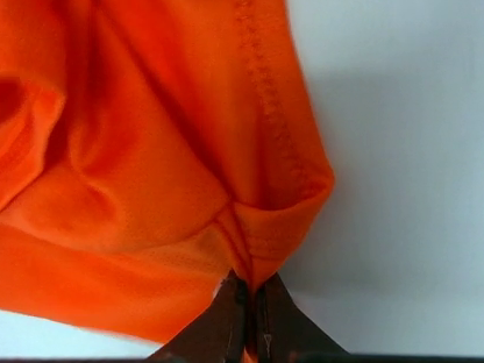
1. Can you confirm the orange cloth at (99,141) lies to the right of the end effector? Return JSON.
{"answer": false}
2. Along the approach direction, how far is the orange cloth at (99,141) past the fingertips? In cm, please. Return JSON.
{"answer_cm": 2.5}
